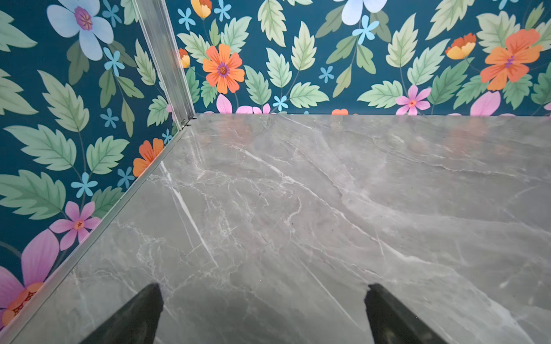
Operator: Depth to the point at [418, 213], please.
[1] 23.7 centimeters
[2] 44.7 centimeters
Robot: 1
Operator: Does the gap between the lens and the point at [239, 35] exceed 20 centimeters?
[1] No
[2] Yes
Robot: 2
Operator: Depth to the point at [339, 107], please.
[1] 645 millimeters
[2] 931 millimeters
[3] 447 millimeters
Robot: 3
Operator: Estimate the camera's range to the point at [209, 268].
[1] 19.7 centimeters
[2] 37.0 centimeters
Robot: 1
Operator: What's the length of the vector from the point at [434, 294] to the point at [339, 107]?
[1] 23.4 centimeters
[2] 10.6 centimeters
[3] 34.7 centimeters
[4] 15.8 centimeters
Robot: 3
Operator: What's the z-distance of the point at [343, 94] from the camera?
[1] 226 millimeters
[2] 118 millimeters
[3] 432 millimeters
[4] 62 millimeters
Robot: 3
